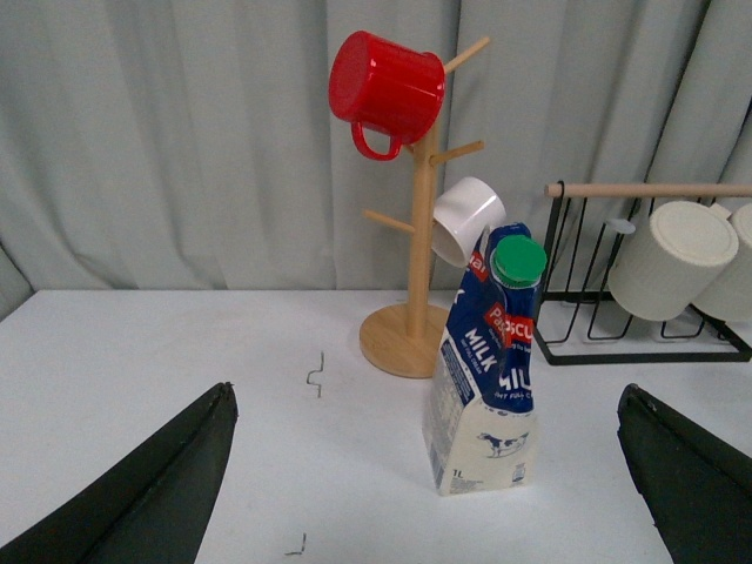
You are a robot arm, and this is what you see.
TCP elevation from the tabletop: 26 centimeters
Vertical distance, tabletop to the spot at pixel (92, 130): 22 centimeters
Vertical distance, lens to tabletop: 33 centimeters
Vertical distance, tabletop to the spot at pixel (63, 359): 0 centimeters
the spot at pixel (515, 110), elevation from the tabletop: 24 centimeters
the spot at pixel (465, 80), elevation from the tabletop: 27 centimeters
